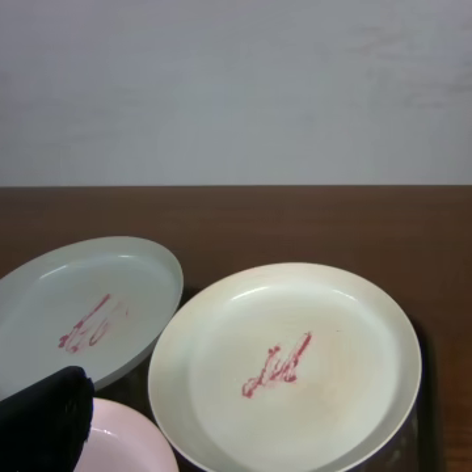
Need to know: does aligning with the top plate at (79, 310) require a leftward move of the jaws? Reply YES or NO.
YES
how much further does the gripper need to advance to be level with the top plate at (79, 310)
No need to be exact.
25 centimeters
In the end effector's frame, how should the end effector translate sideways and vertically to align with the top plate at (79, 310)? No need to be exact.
19 centimeters left and 15 centimeters down
